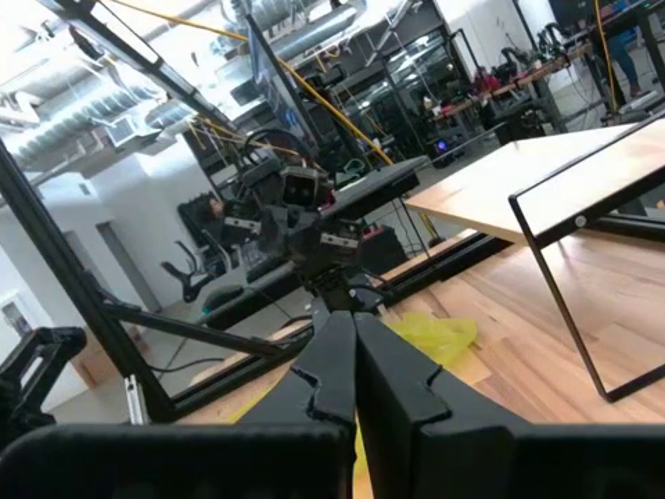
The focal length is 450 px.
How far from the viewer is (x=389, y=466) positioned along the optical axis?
0.07m

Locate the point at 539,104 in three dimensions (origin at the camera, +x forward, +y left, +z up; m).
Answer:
(3.759, -1.710, 1.199)

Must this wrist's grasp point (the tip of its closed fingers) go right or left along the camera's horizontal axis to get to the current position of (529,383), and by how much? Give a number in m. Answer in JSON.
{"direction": "right", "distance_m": 0.177}

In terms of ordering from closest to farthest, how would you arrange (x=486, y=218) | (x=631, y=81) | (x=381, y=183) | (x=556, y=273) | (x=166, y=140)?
(x=486, y=218) < (x=556, y=273) < (x=381, y=183) < (x=631, y=81) < (x=166, y=140)

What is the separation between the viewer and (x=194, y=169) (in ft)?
15.11

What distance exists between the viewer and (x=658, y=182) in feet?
1.09

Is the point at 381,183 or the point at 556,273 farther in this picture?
the point at 381,183

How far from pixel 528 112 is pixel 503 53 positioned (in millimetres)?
639

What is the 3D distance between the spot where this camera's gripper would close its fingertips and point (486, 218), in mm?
354

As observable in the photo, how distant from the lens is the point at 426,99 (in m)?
4.30

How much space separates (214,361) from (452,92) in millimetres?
4009

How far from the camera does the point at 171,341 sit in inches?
33.80

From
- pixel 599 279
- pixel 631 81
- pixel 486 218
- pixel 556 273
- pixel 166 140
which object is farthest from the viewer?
pixel 166 140

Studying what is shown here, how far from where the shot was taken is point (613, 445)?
3.6 centimetres

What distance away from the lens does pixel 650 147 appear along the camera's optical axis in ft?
1.22

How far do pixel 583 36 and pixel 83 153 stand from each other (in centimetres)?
467.6

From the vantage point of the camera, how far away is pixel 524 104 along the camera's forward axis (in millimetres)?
3758

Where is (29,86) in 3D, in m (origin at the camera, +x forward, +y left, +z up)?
(3.804, 2.668, 1.435)

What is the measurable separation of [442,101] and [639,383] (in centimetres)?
426.2

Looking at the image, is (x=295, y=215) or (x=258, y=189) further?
(x=258, y=189)

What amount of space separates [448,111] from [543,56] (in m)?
0.88

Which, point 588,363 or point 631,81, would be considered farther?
point 631,81

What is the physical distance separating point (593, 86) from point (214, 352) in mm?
4057

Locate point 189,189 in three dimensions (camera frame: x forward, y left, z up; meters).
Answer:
(4.603, 1.499, 0.627)

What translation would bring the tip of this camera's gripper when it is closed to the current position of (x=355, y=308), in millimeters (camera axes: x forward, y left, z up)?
(659, -32, -82)

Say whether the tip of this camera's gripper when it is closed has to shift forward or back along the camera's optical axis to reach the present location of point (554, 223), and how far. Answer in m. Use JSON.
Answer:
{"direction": "forward", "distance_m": 0.222}

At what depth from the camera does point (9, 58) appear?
11.192 ft
